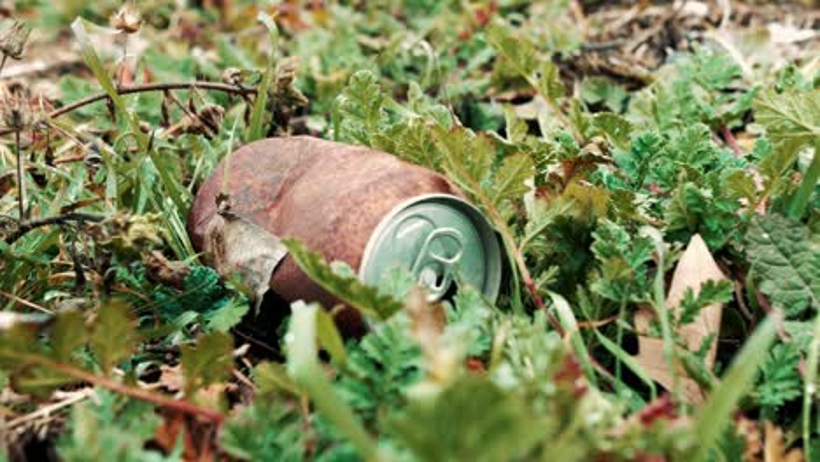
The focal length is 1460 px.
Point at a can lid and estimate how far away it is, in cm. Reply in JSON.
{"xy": [435, 245], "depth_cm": 56.8}
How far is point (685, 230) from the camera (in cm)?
61.1
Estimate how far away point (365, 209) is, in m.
0.563
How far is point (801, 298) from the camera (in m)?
0.573
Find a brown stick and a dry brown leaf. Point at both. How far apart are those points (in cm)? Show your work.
Brown stick: at (128, 389), depth ~ 51.5 cm
Dry brown leaf: at (692, 331), depth ~ 57.4 cm
Offset across the image ~ 21.2 cm
Depth offset = 57.4 - 51.5 = 5.9 cm
Total distance = sqrt(offset across the image**2 + depth offset**2) = sqrt(21.2**2 + 5.9**2) = 22.0 cm
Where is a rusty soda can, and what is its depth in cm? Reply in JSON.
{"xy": [353, 217], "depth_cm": 56.3}
